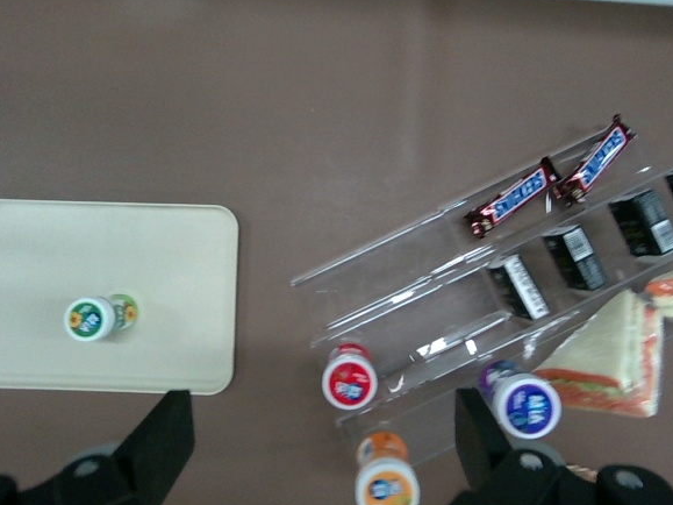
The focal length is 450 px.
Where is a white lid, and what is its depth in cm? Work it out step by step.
Location: (528, 407)
Opposite edges: (527, 374), (527, 438)
Span in pixels = 438 - 374 = 64 px
True span ≈ 5.7 cm
Distance = focal length * true span / span in pixels = 450 * 5.7 / 64 = 40.1 cm
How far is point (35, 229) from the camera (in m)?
0.643
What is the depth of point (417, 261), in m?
0.639
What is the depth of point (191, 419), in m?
0.139
